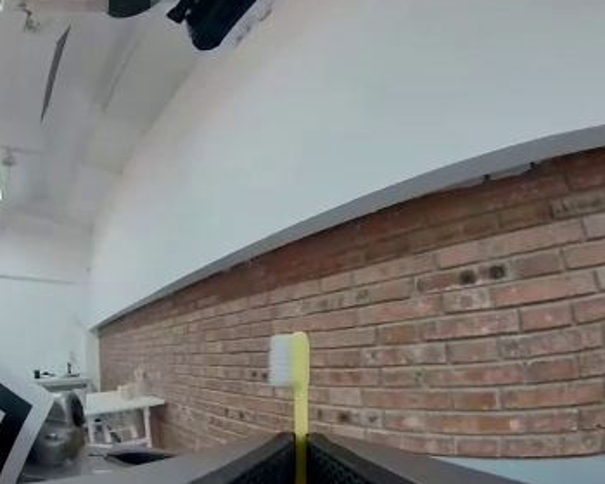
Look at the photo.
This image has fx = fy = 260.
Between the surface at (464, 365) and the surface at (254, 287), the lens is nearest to the surface at (464, 365).
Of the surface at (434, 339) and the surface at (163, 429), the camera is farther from the surface at (163, 429).
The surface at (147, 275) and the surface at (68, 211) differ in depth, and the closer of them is the surface at (147, 275).
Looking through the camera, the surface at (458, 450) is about 43.3cm away.
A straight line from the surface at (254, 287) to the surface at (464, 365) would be 77.0cm long.
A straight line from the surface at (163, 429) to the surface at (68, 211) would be 367.7cm long.
